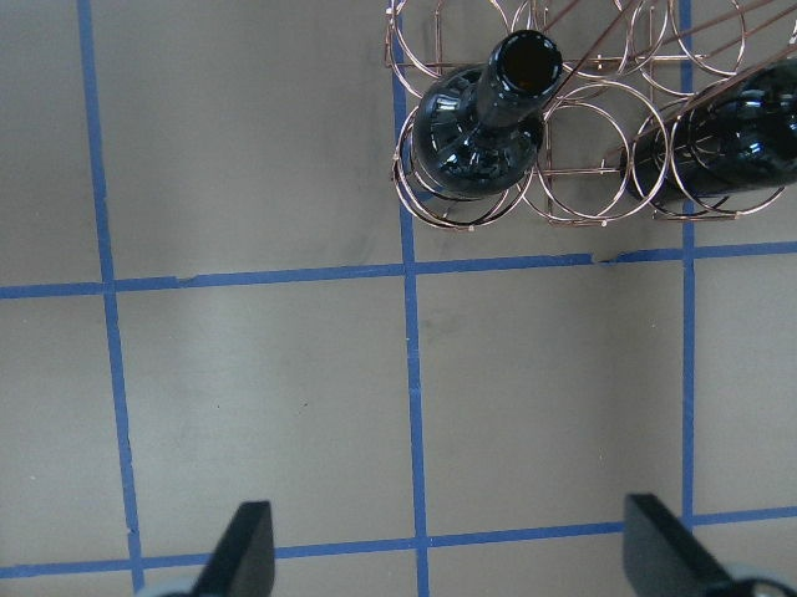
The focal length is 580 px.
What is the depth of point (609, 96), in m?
0.471
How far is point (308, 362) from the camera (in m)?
0.481
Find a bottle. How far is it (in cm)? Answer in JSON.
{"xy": [477, 129], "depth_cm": 28.0}
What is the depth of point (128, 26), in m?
0.447
